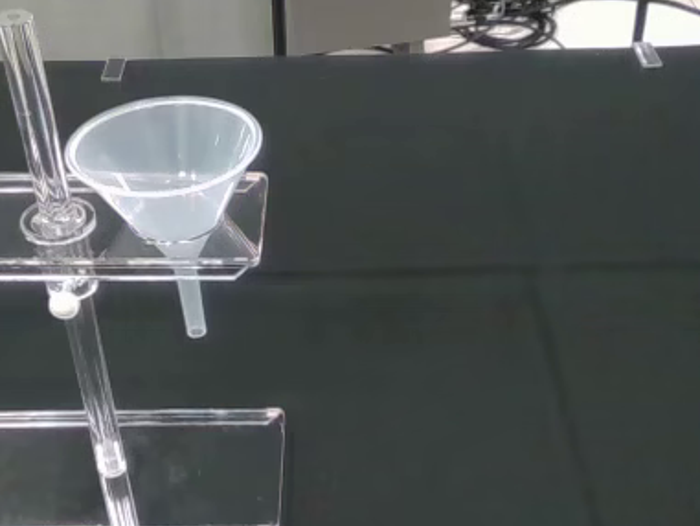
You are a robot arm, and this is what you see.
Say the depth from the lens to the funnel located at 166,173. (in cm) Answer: ~54.6 cm
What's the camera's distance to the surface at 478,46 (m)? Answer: ~2.293 m
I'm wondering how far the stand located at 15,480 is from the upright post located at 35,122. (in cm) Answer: ~24.3 cm
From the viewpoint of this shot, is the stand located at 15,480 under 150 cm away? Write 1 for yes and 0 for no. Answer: 1
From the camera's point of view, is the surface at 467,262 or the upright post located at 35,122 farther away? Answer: the surface at 467,262
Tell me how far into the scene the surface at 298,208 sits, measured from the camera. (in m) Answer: ~0.862 m
